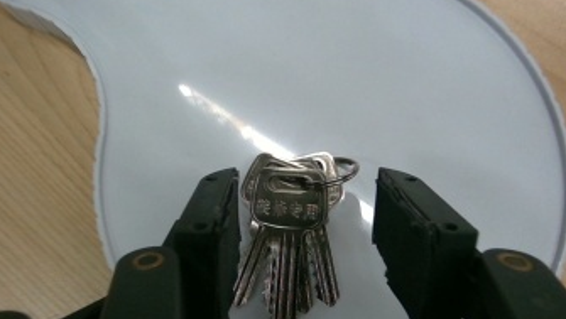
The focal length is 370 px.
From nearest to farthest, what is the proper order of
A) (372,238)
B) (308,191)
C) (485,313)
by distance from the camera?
(485,313) → (308,191) → (372,238)

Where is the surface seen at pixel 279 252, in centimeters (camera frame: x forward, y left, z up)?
(10.1, 0.1, -2.6)

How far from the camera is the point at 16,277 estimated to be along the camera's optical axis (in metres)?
0.136

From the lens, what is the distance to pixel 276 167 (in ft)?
0.346

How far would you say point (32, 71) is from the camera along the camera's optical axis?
0.153 metres

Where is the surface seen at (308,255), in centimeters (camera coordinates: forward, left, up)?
(10.6, -0.7, -2.8)

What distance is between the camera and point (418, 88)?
14.0 cm

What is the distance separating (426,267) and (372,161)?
0.066 m

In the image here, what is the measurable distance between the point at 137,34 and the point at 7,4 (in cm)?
5.4

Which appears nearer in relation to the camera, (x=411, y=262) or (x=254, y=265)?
(x=411, y=262)

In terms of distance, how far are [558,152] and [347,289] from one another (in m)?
0.092

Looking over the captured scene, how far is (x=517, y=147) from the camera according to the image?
0.443ft

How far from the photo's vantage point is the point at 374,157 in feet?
0.442

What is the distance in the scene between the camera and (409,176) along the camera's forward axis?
95mm

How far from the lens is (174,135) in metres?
0.136

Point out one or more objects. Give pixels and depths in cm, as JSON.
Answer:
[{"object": "white tray", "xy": [441, 102], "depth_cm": 13.9}]

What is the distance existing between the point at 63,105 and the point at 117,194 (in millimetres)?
50
